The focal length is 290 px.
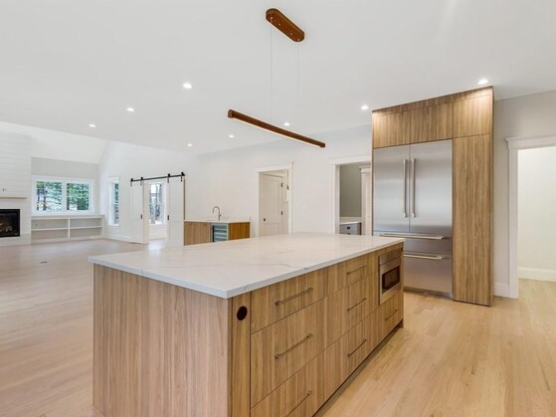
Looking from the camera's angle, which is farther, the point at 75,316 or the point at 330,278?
the point at 75,316

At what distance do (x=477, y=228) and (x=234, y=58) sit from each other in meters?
3.41

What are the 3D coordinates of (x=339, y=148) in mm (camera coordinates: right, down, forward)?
(1150, -1104, 5351)

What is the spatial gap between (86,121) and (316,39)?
4652 millimetres

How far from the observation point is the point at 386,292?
2422 mm

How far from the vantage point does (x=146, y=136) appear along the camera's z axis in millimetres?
6339

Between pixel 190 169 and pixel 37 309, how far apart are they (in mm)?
5245

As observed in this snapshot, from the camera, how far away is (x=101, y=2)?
7.11 ft

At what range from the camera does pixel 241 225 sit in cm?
643

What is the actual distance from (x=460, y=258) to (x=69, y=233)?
37.3 feet

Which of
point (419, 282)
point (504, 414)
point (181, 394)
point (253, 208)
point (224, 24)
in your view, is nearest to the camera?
point (181, 394)

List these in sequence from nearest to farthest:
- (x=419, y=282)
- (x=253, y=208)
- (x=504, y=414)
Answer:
(x=504, y=414)
(x=419, y=282)
(x=253, y=208)

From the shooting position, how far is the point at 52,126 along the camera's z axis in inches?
219

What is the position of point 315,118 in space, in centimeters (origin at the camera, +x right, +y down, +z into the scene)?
(63, -148, 479)

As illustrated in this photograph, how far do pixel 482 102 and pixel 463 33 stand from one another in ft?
4.58

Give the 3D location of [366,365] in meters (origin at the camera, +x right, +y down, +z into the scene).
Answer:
(0.66, 1.18, 2.15)

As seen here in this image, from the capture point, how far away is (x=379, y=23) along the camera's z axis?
2295 mm

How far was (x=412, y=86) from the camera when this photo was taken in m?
3.41

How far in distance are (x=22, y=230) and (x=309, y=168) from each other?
883cm

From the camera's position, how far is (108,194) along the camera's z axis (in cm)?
1053

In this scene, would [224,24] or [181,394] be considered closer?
[181,394]

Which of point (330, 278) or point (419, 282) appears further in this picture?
point (419, 282)

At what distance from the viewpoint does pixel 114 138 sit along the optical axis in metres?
6.55
